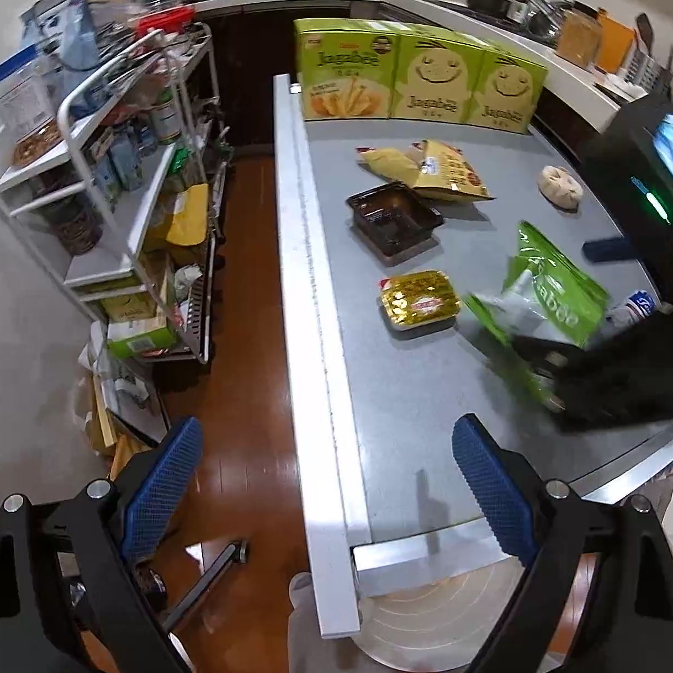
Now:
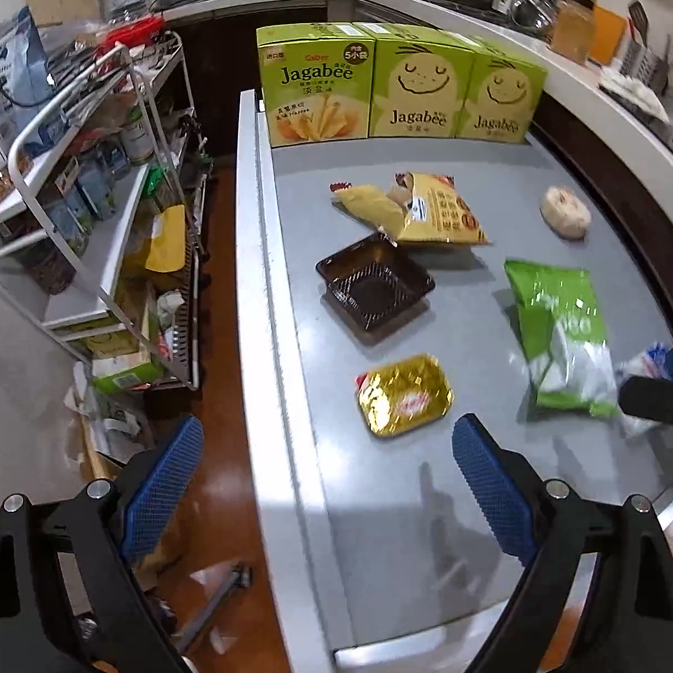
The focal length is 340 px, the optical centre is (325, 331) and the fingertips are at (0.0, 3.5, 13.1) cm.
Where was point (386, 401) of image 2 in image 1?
[404, 300]
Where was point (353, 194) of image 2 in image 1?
[377, 154]
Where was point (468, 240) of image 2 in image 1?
[472, 193]
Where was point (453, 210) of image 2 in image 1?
[460, 169]
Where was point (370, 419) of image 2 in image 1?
[391, 313]
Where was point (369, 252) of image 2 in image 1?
[389, 198]
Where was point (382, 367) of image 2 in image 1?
[401, 276]
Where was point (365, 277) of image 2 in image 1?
[385, 214]
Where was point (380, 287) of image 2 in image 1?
[398, 222]
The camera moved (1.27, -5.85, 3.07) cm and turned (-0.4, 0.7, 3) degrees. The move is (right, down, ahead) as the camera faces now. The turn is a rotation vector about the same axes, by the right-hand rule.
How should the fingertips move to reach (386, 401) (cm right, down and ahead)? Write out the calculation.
In image 1: (404, 300)
Lens distortion: small
Without the rotation = (404, 300) rotated by (0.4, -0.7, -3) degrees = (398, 294)
Parallax in y = 294 − 401 = -107 px
Pixels from centre = 294 − 331 = -37 px
Depth = (focal length × move down − pixels from centre × move ahead) ÷ parallax = (340 × (-5.85) − (-37) × 3.07) ÷ (-107) = (-1989 − (-113.59)) ÷ (-107) = -1875.41 ÷ (-107) = 17.5 cm
Right of the camera = (x − centre x) × depth ÷ focal length = (386 − 325) × 17.5 ÷ 340 = 3.1 cm
Down from the camera = (y − centre y) × depth ÷ focal length = (401 − 331) × 17.5 ÷ 340 = 3.6 cm
From the fingertips = (right, down, depth) − fingertips = (3.1, 3.6, 17.5) − (0.0, 3.5, 13.1) = (3.1, 0.1, 4.4) cm
Would closing now pinch that exact spot? no
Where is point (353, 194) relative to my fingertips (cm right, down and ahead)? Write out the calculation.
In image 1: (377, 154)
Lens distortion: too large to triangulate
Estimated depth ≈ 24.0 cm
Right of the camera ≈ 2.0 cm
Down from the camera ≈ -10.3 cm
From the fingertips = (right, down, depth) − fingertips = (2.0, -10.3, 24.0) − (0.0, 3.5, 13.1) = (2.0, -13.8, 10.9) cm
Would closing now pinch that exact spot? no
